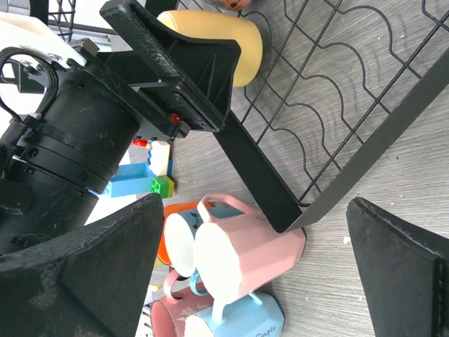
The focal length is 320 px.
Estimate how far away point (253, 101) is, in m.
0.382
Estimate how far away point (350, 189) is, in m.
0.298
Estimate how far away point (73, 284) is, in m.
0.078
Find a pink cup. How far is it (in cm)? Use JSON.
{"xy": [244, 254], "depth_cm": 30.1}
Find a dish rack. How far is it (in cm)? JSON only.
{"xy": [370, 47], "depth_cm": 29.3}
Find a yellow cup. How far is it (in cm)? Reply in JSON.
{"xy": [199, 23], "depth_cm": 32.3}
